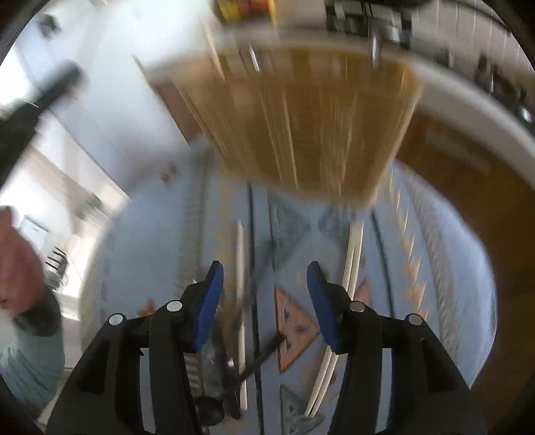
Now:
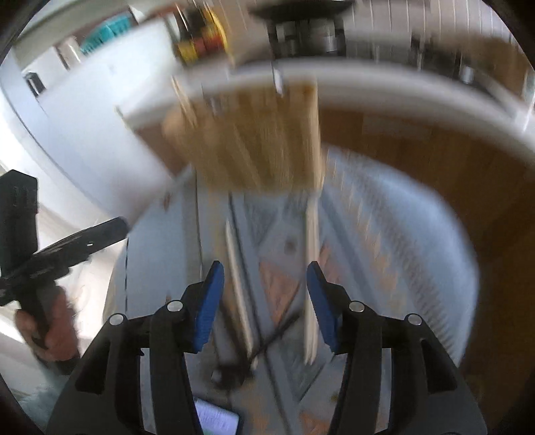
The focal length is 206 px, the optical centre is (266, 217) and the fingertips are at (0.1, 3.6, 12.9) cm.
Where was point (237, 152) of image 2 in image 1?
[276, 132]
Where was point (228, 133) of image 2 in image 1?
[268, 100]
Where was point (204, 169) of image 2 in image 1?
[225, 144]
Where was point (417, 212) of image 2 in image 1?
[467, 259]
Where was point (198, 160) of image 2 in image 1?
[219, 130]
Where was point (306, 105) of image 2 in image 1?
[409, 90]
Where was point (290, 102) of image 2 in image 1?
[378, 79]
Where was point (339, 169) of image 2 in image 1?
[396, 183]
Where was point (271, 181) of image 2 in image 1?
[315, 178]
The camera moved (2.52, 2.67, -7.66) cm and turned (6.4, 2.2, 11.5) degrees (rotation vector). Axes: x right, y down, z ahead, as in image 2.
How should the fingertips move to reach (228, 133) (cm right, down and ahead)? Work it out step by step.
Match in image 1: (268, 100)
Lens distortion: too large to triangulate
Depth by eye ≈ 20.6 cm
Right of the camera ≈ -4.1 cm
Down from the camera ≈ -9.1 cm
Offset = (right, down, depth) − fingertips = (-4.1, -9.1, 20.6) − (0.1, 3.6, 12.9) = (-4.2, -12.7, 7.7) cm
Between the fingers? no
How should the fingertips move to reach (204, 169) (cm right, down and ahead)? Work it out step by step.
Match in image 1: (225, 144)
Lens distortion: small
Corrected for the turn = (225, 144) rotated by (-6.4, -2.2, -11.5) degrees = (207, 178)
Disparity in y = 178 − 169 = 9 px, too small to triangulate
Depth by eye ≈ 28.1 cm
Right of the camera ≈ -8.9 cm
Down from the camera ≈ -7.0 cm
Offset = (right, down, depth) − fingertips = (-8.9, -7.0, 28.1) − (0.1, 3.6, 12.9) = (-9.0, -10.6, 15.2) cm
Between the fingers? no
